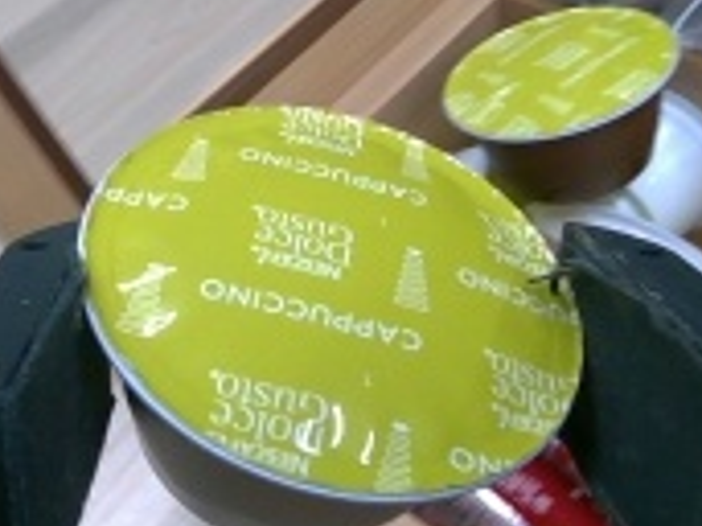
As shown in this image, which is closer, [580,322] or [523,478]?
[580,322]

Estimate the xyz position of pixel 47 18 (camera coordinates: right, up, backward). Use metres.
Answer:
(-0.143, 0.115, -0.403)

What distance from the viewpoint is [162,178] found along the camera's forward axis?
0.09 metres

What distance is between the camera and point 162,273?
3.03 inches

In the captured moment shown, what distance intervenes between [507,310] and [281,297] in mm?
22

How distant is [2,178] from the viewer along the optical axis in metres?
0.18

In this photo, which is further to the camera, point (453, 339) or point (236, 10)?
point (236, 10)

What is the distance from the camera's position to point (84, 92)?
1.204ft

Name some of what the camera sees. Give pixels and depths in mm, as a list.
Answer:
- green-lidded brown coffee capsule (326,293): 80 mm

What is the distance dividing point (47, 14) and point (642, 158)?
29.7cm

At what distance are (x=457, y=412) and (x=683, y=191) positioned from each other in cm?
18.1

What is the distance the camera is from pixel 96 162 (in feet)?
1.12

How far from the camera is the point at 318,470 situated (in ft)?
0.23

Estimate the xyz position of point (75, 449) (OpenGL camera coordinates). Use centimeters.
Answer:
(-2.5, -1.7, -8.0)

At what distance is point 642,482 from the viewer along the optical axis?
84 millimetres

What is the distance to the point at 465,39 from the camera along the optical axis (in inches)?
9.89

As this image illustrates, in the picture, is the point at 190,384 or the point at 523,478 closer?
the point at 190,384

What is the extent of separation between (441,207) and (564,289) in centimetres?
1.5
